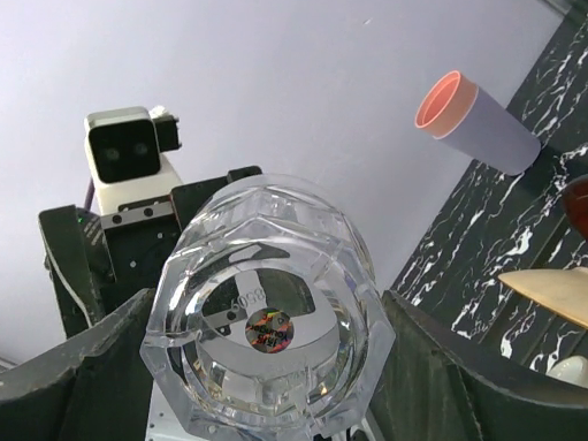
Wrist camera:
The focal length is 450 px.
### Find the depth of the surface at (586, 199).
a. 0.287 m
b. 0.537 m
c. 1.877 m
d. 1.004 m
a

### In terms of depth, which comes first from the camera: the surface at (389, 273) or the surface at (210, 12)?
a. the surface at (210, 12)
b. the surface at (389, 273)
a

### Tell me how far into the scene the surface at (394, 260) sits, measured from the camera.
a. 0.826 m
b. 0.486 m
a

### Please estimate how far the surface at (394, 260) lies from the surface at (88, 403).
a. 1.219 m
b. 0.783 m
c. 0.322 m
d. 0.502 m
b

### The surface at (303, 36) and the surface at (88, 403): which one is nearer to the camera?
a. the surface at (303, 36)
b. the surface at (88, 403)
b

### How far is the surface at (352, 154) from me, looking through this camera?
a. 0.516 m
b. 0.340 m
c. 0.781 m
c

